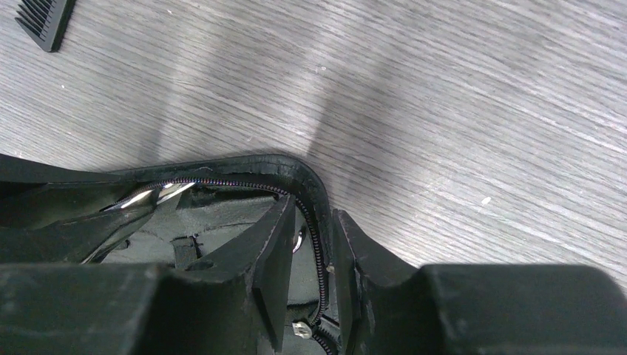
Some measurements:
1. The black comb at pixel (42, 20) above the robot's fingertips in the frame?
yes
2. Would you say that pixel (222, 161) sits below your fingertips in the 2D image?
no
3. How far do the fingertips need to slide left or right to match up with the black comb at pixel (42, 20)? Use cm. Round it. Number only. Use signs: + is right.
-13
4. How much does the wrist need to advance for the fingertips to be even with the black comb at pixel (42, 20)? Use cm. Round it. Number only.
8
